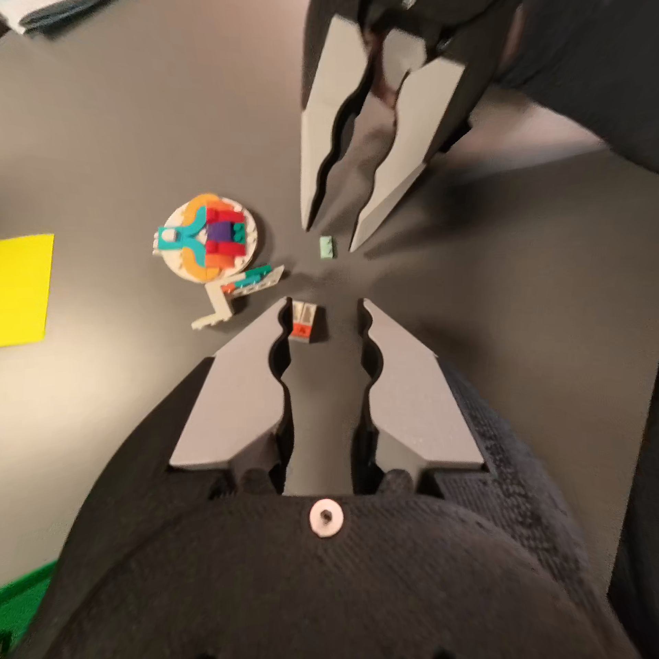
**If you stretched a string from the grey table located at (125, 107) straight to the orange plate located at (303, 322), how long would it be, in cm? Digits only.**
23.7

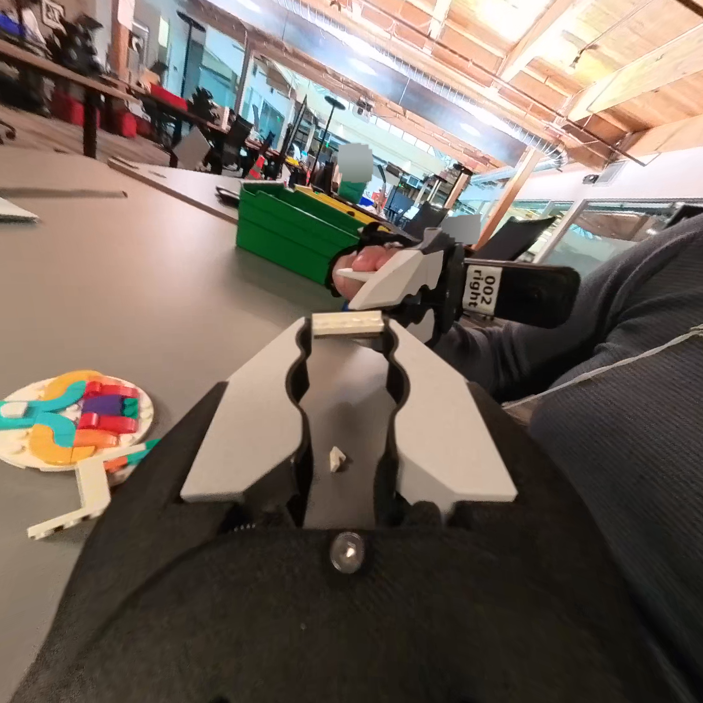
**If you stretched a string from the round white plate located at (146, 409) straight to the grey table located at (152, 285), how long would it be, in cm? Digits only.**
18.6

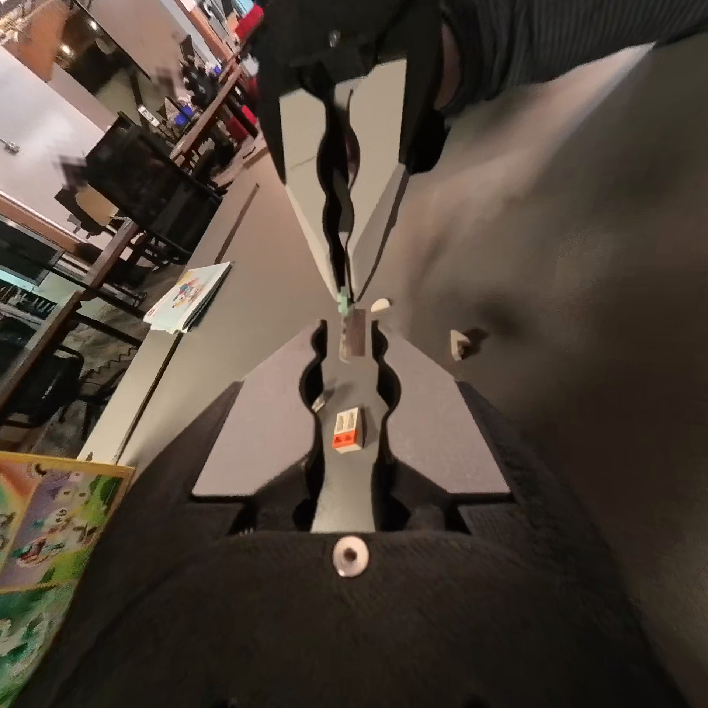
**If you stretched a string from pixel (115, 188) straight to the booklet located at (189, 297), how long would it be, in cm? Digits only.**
173.3

